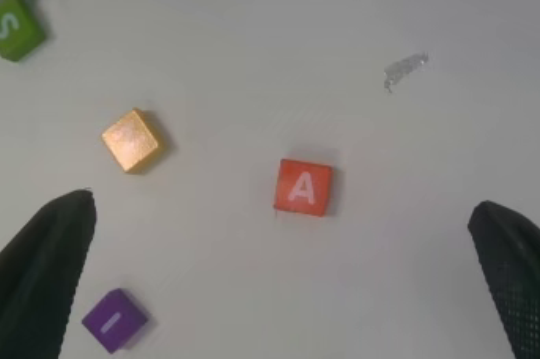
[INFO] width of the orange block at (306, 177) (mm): 31
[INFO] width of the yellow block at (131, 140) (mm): 30
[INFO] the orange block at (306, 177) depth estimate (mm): 298
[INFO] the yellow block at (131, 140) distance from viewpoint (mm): 316
